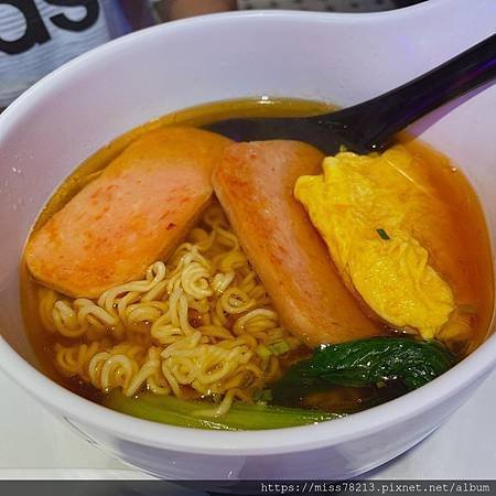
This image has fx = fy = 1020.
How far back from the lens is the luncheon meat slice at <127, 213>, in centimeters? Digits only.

34.0

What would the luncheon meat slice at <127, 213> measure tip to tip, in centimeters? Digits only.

7.7

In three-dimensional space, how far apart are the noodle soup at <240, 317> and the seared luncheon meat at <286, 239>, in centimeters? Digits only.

2.9

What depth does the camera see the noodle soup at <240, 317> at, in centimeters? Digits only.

32.9

